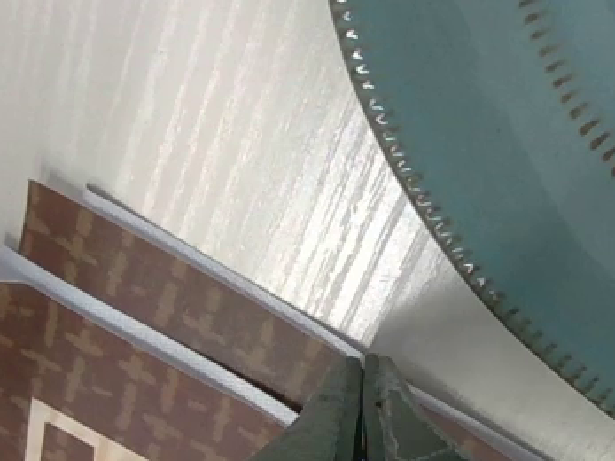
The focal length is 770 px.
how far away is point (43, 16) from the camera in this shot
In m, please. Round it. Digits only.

0.17

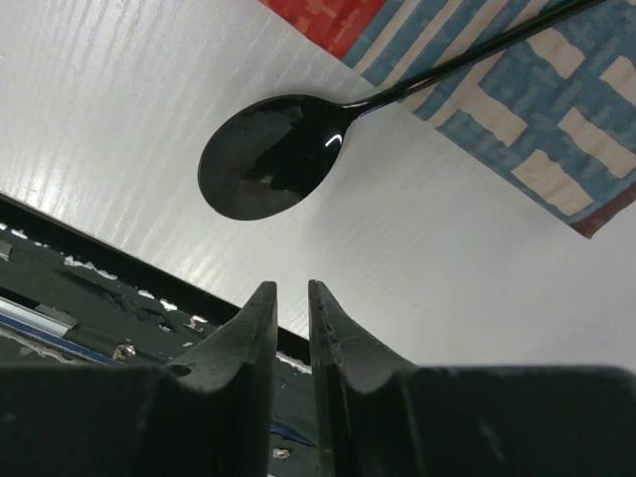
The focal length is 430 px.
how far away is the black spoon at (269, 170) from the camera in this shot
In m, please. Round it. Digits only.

0.15

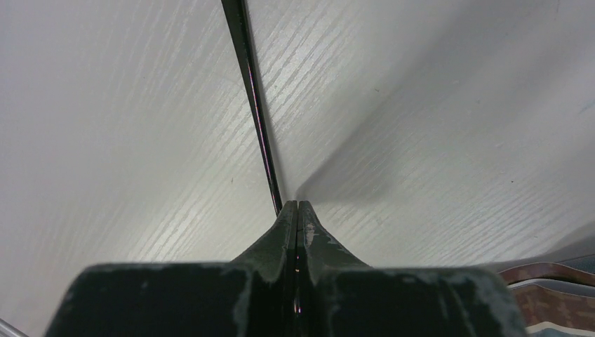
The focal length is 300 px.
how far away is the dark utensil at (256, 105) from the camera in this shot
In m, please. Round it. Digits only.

0.14

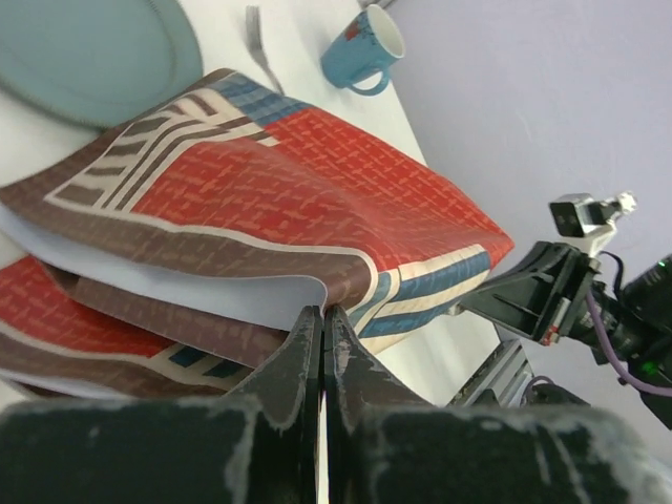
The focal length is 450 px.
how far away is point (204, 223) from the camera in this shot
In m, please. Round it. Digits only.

0.22

